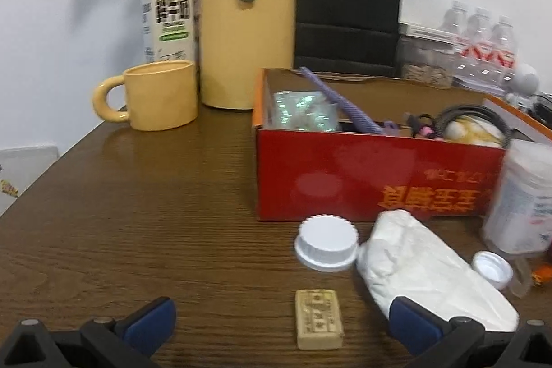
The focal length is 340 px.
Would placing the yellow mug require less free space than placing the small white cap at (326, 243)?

No.

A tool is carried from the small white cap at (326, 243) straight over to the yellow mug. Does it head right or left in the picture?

Left.

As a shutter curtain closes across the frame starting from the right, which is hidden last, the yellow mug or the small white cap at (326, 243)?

The yellow mug.

